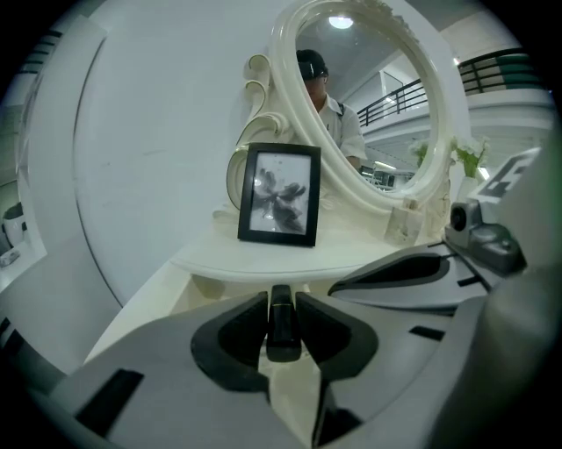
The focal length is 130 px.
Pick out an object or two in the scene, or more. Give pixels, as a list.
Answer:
- slim dark makeup tube [281,321]

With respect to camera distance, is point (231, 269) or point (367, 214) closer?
point (231, 269)

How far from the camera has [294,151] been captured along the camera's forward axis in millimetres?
191

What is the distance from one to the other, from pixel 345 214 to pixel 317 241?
0.100 m

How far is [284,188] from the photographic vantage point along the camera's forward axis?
0.633 feet

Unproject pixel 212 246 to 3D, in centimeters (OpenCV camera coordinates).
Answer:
(-9.5, 3.0, 17.3)

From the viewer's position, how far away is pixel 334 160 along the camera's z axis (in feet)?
0.684

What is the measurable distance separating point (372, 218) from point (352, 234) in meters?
0.062

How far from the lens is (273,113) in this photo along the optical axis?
0.599 feet

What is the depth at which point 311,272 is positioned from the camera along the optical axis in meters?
0.145

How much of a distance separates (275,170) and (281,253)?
12.4cm

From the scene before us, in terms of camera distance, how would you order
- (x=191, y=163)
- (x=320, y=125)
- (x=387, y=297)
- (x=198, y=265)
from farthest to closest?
(x=191, y=163) → (x=320, y=125) → (x=198, y=265) → (x=387, y=297)

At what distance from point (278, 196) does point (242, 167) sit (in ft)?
0.275

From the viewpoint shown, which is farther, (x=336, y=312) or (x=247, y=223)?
(x=247, y=223)

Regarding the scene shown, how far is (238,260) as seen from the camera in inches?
6.00

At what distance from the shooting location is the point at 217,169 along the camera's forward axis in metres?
0.230

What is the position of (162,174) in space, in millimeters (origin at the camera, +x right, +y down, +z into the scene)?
(-276, -118, 236)

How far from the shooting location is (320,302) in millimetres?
85
